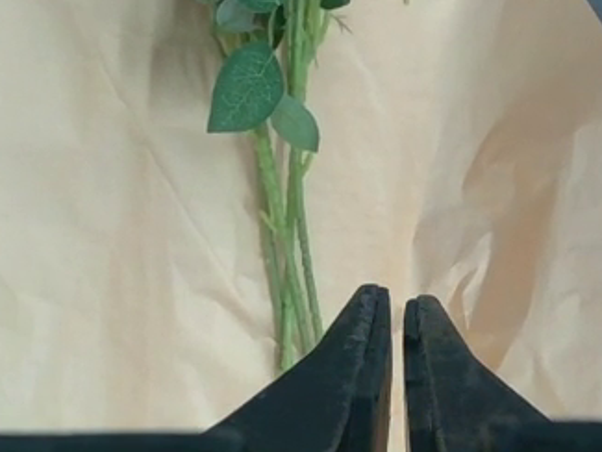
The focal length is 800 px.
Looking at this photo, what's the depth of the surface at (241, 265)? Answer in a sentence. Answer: The depth of the surface at (241, 265) is 40 cm.
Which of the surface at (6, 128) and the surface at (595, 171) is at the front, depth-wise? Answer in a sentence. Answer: Of the surface at (595, 171) and the surface at (6, 128), the one nearer the lens is the surface at (6, 128).
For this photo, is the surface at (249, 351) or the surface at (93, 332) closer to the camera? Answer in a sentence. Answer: Of the two, the surface at (249, 351) and the surface at (93, 332), the one nearest the camera is the surface at (93, 332).
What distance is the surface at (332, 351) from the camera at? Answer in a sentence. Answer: The depth of the surface at (332, 351) is 11 cm.
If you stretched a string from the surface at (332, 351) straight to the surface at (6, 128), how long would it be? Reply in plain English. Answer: Straight-line distance, the surface at (332, 351) to the surface at (6, 128): 23 cm.
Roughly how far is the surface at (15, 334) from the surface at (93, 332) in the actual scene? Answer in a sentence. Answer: Between the surface at (15, 334) and the surface at (93, 332), the distance is 4 cm.
